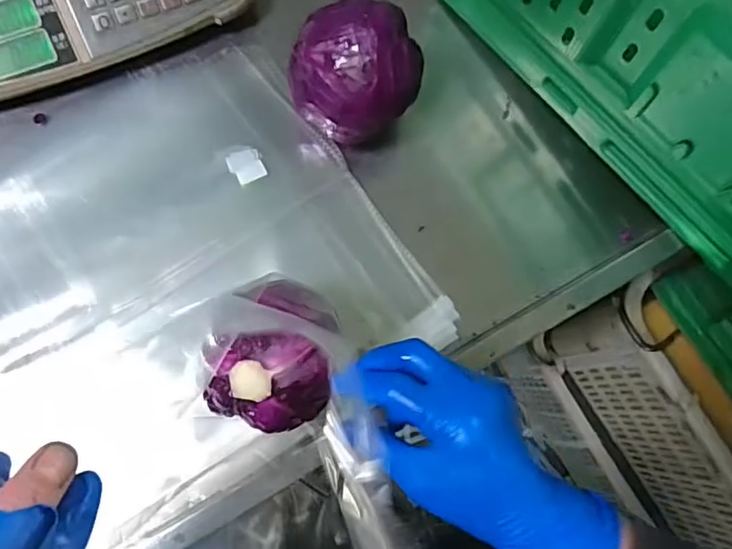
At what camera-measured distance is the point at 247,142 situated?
1.631ft

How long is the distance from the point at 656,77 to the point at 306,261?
0.304 meters

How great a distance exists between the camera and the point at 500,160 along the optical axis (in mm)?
668

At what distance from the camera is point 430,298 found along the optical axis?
506mm

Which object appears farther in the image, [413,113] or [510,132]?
[413,113]

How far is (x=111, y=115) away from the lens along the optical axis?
496 mm

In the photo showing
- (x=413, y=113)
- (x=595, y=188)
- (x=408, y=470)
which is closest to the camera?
(x=408, y=470)

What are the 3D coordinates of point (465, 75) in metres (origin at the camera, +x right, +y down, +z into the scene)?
(0.104, -0.213, 0.618)

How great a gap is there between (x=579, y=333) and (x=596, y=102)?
1.600 feet

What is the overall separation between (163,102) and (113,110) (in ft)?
0.155

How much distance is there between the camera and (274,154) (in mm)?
497

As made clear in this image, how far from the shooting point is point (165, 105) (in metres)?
0.503

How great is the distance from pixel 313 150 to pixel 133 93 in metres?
0.181

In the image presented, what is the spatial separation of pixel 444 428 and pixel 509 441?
0.147 ft

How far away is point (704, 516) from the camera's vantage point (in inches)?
34.61

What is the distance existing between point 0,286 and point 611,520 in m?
0.476

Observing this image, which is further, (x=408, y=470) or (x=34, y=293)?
(x=34, y=293)

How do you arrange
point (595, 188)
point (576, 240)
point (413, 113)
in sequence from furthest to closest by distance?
point (413, 113), point (576, 240), point (595, 188)

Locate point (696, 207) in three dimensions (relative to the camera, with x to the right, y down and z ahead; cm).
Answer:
(26.3, -5.3, 48.0)

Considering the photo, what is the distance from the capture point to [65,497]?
0.169 metres

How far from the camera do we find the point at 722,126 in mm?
425

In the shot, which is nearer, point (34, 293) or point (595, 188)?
point (34, 293)

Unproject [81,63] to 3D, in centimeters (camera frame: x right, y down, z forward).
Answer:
(-25.7, -19.0, 47.9)
